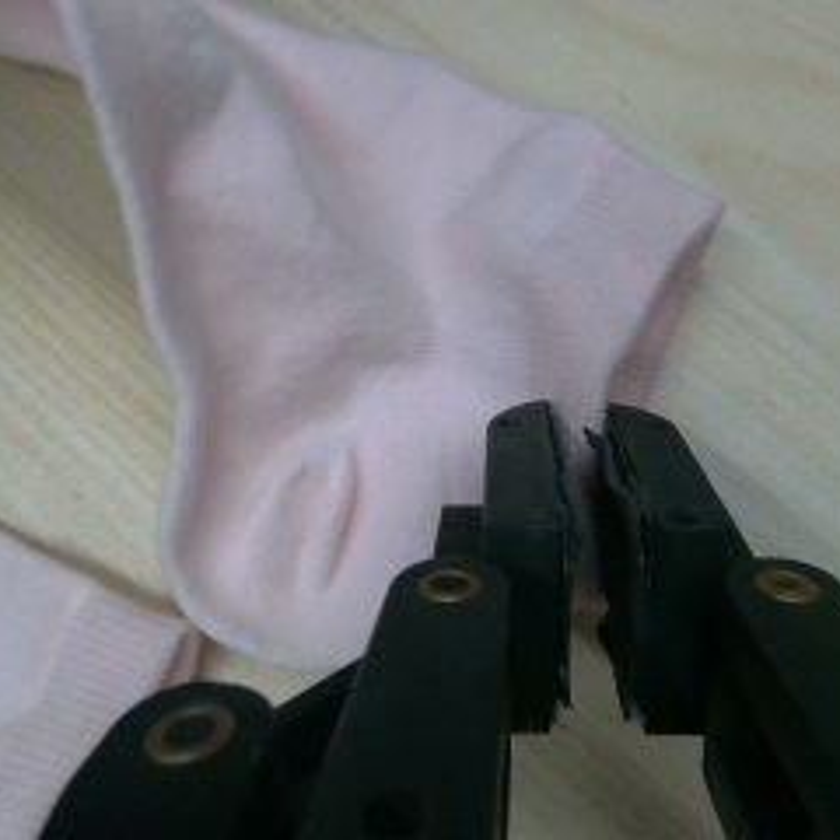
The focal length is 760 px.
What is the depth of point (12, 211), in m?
0.132
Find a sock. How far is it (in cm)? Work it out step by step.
Pixel: (414, 253)
Opposite edges: (196, 621), (408, 58)
Size in pixels = √((408 - 196)² + (621 - 58)²) = 602 px
Physical size ≈ 8.7 cm
Depth = focal length × physical size / size in pixels = 760 × 8.7 / 602 = 11.0 cm
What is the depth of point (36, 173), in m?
0.134
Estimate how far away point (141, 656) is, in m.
0.109
